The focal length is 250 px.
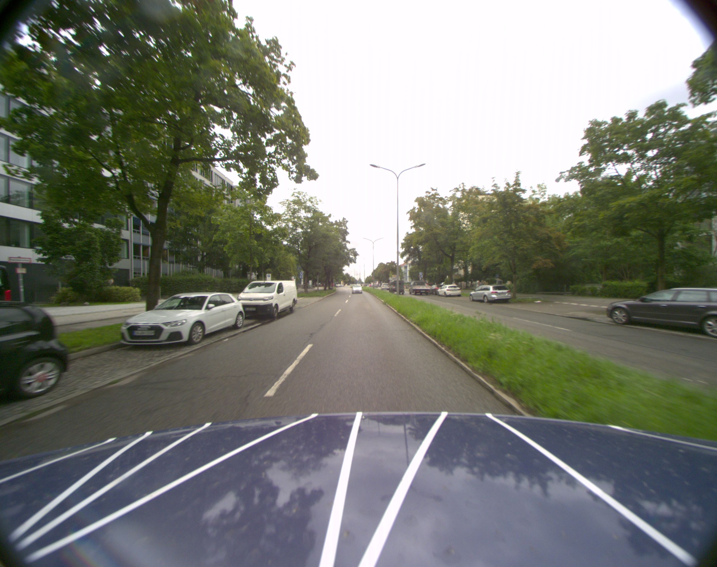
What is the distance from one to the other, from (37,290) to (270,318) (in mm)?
23695

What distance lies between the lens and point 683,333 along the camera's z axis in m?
8.40

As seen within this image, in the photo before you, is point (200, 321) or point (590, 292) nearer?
point (200, 321)

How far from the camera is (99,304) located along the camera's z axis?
1867cm

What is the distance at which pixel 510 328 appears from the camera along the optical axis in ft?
29.9

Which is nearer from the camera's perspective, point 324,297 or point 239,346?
point 239,346

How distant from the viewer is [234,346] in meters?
7.29

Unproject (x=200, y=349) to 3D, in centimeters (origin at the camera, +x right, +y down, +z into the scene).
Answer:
(-447, 176, 705)

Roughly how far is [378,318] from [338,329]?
3056 mm

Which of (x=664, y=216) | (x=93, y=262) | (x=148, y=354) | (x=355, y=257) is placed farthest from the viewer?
(x=355, y=257)

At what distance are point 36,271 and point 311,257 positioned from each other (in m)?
24.3

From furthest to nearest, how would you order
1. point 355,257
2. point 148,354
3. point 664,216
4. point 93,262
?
point 355,257
point 93,262
point 664,216
point 148,354

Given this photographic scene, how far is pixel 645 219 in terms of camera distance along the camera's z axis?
959 cm

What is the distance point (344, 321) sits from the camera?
11.3 meters

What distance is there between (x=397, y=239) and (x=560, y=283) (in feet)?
76.2

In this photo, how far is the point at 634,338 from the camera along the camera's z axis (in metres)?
7.68

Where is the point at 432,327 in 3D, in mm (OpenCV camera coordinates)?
(2091, 1196, 7268)

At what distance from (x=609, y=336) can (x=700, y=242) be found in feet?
95.3

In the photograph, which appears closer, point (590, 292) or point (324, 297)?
point (590, 292)

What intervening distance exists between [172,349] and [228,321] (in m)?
2.45

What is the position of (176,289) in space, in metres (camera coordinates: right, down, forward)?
(-20.78, 0.33, 28.49)

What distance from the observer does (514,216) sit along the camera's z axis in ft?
62.3

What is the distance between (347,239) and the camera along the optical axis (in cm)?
4929
